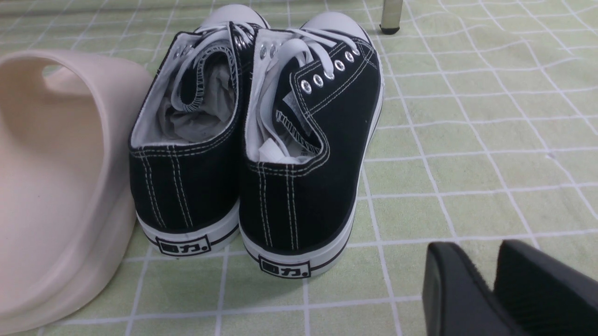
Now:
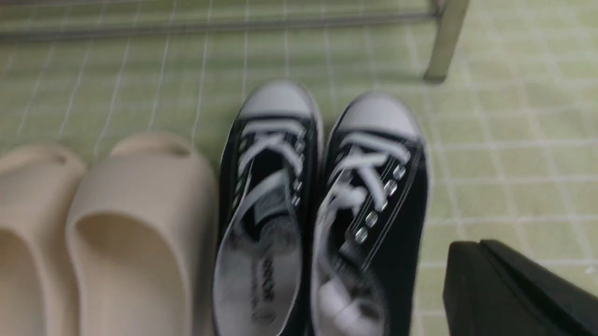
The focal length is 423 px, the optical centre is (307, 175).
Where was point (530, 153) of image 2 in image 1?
[480, 76]
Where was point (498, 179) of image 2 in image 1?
[450, 91]
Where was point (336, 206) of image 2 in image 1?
[283, 55]
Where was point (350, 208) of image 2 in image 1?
[297, 60]
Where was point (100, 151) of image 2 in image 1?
hidden
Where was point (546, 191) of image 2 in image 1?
[498, 98]
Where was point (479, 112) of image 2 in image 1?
[430, 52]
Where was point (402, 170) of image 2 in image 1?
[353, 54]
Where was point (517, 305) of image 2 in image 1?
on the gripper
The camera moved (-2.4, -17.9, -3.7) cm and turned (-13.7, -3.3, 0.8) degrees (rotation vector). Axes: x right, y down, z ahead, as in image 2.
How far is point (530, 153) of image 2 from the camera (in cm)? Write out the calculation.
Match in image 1: (480, 76)
Lens distortion: small
With the camera's turn undone = (480, 76) rotated by (13.7, 3.3, -0.8) degrees = (525, -47)
Disparity in y = -47 - 153 = -200 px
Pixels from centre = -47 - 175 = -222 px
Depth = (focal length × move down - pixels from centre × move ahead) / disparity = (423 × (-17.9) - (-222) × (-3.7)) / (-200) = (-7571.7 - 821.4) / (-200) = -8393.1 / (-200) = 42.0 cm
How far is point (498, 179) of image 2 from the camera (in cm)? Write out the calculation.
Match in image 1: (450, 91)
Lens distortion: small
With the camera's turn undone = (450, 91) rotated by (13.7, 3.3, -0.8) degrees = (489, -28)
Disparity in y = -28 - 179 = -207 px
Pixels from centre = -28 - 175 = -203 px
Depth = (focal length × move down - pixels from centre × move ahead) / disparity = (423 × (-17.9) - (-203) × (-3.7)) / (-207) = (-7571.7 - 751.1) / (-207) = -8322.8 / (-207) = 40.2 cm
